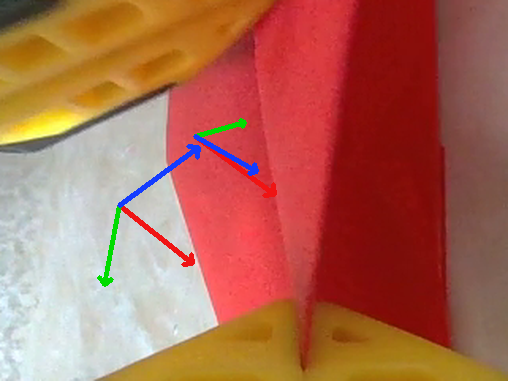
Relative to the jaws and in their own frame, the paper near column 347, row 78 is 1 cm right, 3 cm up and 2 cm forward.
